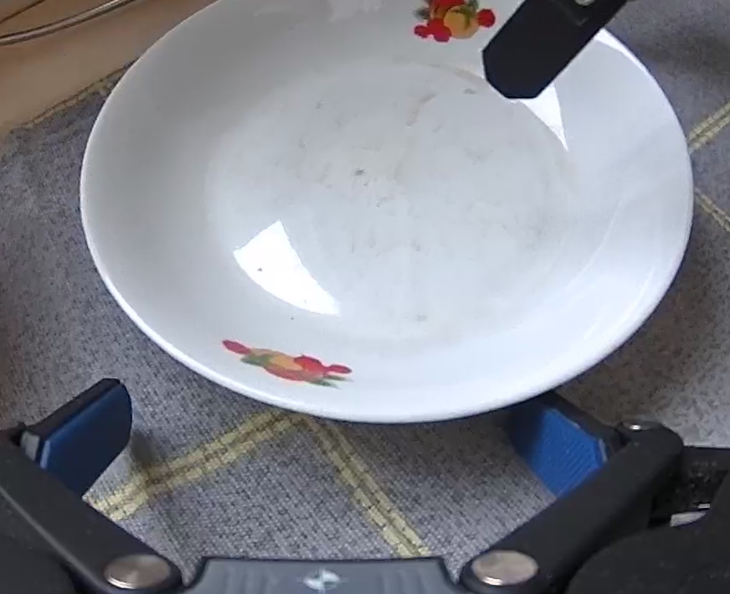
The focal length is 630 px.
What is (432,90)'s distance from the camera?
21.6 cm

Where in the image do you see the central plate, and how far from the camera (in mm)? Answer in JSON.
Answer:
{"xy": [388, 197], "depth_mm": 193}

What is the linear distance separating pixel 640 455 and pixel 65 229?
0.185 meters

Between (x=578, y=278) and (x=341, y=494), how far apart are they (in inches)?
3.38

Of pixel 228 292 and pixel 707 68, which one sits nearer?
pixel 228 292

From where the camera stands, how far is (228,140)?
0.204 m

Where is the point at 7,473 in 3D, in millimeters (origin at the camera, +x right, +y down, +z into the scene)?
(-52, 28, 79)

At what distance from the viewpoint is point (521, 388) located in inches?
5.08

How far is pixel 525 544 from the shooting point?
0.067 metres

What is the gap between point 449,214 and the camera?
18.9cm

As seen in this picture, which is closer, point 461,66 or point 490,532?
point 490,532

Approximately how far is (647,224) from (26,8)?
31.3 cm

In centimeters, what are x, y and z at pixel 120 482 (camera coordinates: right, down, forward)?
(-6.3, 5.0, 15.1)

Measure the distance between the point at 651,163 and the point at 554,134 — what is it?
0.137 ft

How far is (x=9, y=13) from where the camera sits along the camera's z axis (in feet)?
0.894

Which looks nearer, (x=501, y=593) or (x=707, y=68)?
(x=501, y=593)

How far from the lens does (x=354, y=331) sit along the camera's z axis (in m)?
0.168

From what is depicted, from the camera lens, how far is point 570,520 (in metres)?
0.071
